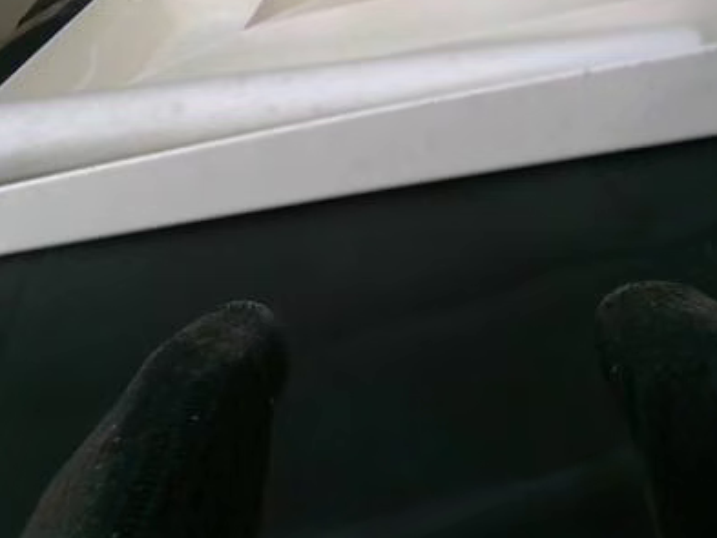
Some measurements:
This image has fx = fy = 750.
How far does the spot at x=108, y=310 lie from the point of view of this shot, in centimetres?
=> 28.2cm.
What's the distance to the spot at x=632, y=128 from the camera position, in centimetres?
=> 23.9cm.
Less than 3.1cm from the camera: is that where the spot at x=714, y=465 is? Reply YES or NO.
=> NO.
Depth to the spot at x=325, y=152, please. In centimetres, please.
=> 26.7cm.
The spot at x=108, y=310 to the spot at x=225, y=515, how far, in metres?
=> 0.220m.
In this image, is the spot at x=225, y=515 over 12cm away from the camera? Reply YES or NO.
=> NO.
